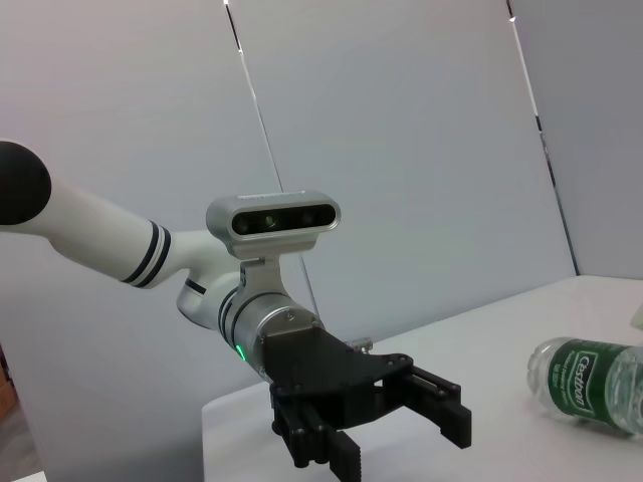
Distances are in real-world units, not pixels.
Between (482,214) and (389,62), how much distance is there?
26.7 centimetres

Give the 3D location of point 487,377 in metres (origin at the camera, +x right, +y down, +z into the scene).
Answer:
(0.164, 0.139, 0.631)

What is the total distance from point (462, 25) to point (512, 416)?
2.006ft

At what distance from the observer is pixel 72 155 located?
0.828 metres

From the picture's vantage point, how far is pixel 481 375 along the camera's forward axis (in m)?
0.642

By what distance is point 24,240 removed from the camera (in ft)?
2.663

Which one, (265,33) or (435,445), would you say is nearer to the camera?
(435,445)

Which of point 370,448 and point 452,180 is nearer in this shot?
point 370,448

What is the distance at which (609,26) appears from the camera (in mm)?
745

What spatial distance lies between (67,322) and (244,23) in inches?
18.83

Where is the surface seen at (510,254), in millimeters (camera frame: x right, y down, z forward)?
(281, 19, 940)

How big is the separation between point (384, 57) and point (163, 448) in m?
0.640

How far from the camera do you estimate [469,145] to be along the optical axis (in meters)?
0.922

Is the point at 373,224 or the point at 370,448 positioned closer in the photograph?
the point at 370,448

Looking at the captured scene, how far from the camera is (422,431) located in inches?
21.39

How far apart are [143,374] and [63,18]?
19.37 inches

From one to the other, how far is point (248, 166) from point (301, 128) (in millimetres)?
95

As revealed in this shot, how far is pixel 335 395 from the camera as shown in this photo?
348mm

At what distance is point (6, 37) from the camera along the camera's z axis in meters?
0.809

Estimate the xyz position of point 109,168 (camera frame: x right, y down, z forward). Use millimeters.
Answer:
(-300, -102, 837)

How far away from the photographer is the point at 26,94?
0.816m
